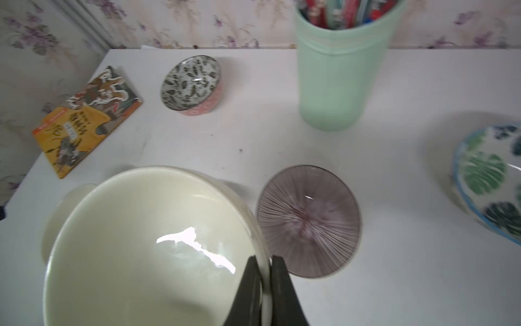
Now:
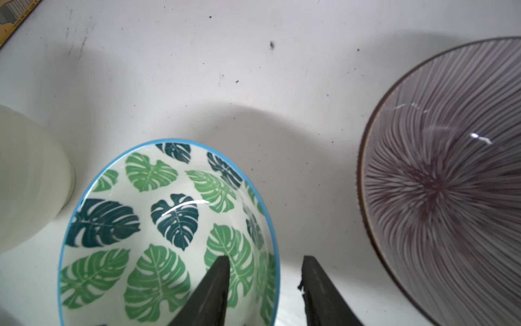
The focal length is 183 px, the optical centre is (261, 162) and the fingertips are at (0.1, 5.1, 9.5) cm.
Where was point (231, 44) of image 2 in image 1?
[221, 149]
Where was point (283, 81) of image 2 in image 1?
[245, 168]
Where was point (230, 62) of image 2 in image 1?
[220, 158]
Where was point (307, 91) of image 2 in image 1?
[256, 173]
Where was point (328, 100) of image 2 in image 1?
[265, 177]
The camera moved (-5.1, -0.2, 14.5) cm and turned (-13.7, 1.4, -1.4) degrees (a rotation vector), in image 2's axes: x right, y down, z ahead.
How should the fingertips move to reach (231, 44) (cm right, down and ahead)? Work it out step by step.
In image 1: (221, 149)
Lens distortion: small, but non-square pixels can throw off triangulation
Depth by eye ≈ 15.9 cm
Right of the camera ≈ -2.6 cm
Down from the camera ≈ -9.5 cm
Offset = (right, down, depth) - fingertips = (-2.6, -9.5, 15.9) - (0.1, 5.1, 9.5) = (-2.7, -14.6, 6.4) cm
Is that point where the fingertips would close? no
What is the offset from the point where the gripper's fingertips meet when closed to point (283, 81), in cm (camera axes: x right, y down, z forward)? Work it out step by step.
In image 1: (245, 168)
Lens distortion: small
Corrected for the turn = (245, 168) rotated by (13.7, -1.4, 1.4) degrees = (240, 123)
Shift in x = 240 - 283 = -43 px
Pixels from centre = 240 - 261 = -21 px
Depth = (focal length × move right - pixels from centre × move ahead) / shift = (183 × (-5.1) - (-21) × 14.5) / (-43) = (-933.3 - (-304.5)) / (-43) = -628.8 / (-43) = 14.6 cm
Right of the camera ≈ 1.8 cm
Down from the camera ≈ -6.0 cm
Offset = (right, down, depth) - fingertips = (1.8, -6.0, 14.6) - (0.1, 5.1, 9.5) = (1.7, -11.1, 5.1) cm
Is that point where the fingertips would close? no
